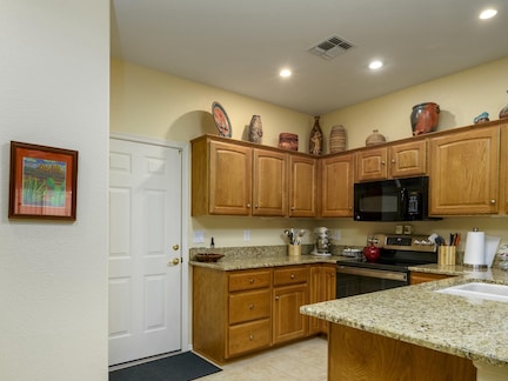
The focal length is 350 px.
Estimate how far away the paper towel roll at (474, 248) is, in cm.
296.7
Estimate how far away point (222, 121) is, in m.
3.426
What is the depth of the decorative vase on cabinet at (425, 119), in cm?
326.9
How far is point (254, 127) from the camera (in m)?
3.676
